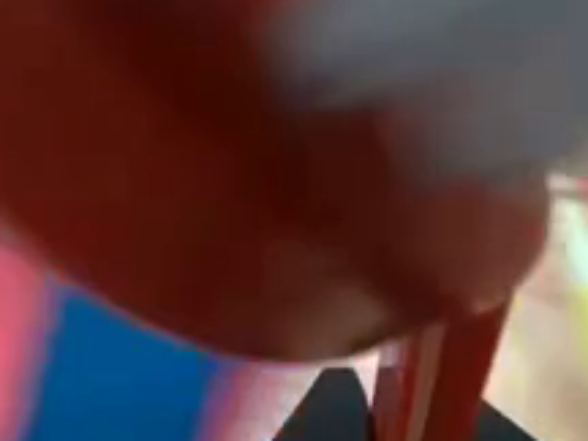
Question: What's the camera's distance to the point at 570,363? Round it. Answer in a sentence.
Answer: From the lens, the point at 570,363 is about 36 centimetres away.

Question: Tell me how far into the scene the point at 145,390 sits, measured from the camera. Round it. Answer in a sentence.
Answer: The image puts the point at 145,390 at a depth of 34 centimetres.

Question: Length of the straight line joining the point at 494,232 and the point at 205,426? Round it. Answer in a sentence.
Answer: The Euclidean distance from the point at 494,232 to the point at 205,426 measures 28 centimetres.

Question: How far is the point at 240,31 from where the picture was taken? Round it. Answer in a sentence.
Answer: As far as I can tell, the point at 240,31 is 6 centimetres from the camera.

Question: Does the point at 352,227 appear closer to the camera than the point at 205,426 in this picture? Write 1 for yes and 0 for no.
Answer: 1

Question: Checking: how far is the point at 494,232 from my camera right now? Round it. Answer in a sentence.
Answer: The point at 494,232 appears at a camera distance of 7 centimetres.

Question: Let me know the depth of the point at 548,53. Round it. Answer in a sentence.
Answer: The range from the camera to the point at 548,53 is 6 centimetres.

